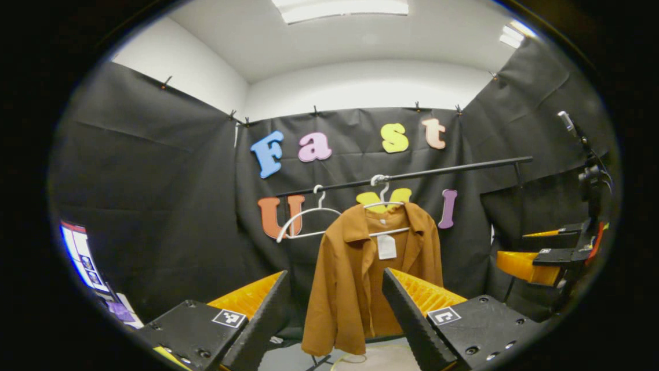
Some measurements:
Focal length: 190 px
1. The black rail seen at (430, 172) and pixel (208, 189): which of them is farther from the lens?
My answer is pixel (208, 189).
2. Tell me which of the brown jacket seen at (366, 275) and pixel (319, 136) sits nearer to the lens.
It's the brown jacket seen at (366, 275).
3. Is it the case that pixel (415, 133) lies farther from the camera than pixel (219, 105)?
No.
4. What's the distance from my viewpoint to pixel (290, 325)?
The camera is 923 mm from pixel (290, 325).
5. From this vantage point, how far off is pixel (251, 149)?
1206 mm or so.
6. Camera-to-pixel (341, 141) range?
Maybe 1180 mm.
